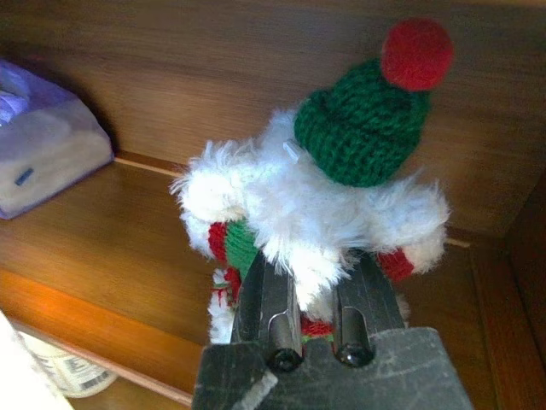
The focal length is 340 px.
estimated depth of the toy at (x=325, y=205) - 3.3 inches.
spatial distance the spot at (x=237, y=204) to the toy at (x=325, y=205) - 1.1 inches.
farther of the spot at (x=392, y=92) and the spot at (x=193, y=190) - The spot at (x=193, y=190).
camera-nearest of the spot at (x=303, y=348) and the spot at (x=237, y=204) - The spot at (x=303, y=348).
